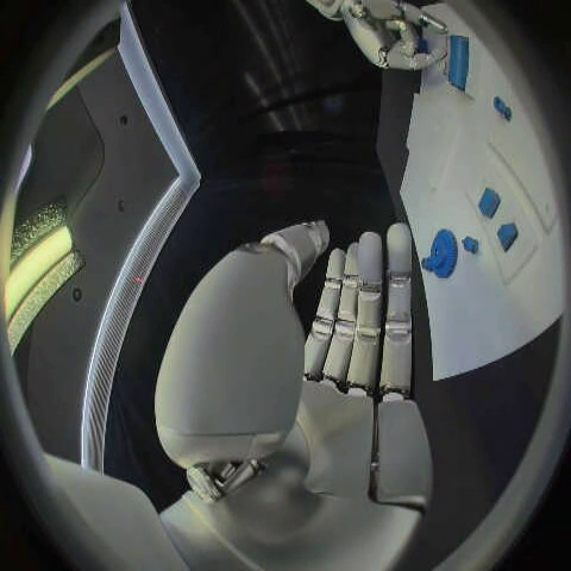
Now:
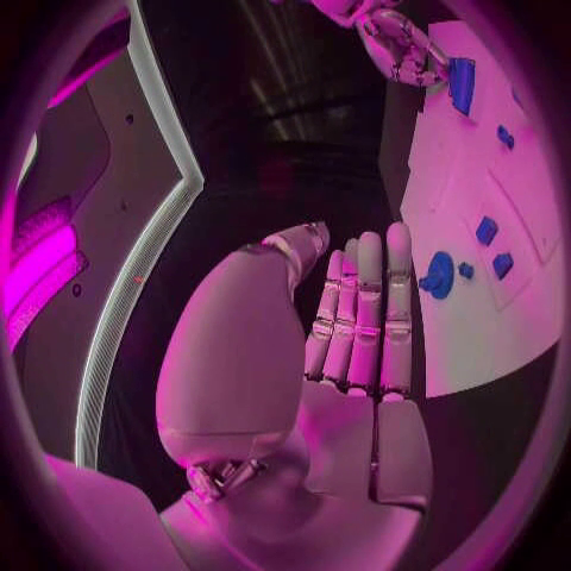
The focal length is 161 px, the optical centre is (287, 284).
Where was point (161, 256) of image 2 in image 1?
[160, 255]
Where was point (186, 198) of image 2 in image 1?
[183, 195]
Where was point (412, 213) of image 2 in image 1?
[412, 195]
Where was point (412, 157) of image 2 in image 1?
[410, 139]
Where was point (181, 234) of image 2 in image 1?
[179, 232]
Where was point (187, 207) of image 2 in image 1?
[184, 204]
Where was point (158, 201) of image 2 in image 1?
[155, 201]
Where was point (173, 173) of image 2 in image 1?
[169, 171]
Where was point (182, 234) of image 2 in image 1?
[180, 232]
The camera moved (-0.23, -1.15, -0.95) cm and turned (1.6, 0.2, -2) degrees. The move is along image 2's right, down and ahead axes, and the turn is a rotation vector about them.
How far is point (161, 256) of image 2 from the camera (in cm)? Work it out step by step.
Same point in image 1: (160, 255)
Lens distortion: too large to triangulate
Depth by eye ≈ 120.1 cm
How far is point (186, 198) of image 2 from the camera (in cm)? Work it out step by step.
Same point in image 1: (183, 195)
Lens distortion: too large to triangulate
Depth by eye ≈ 137.2 cm
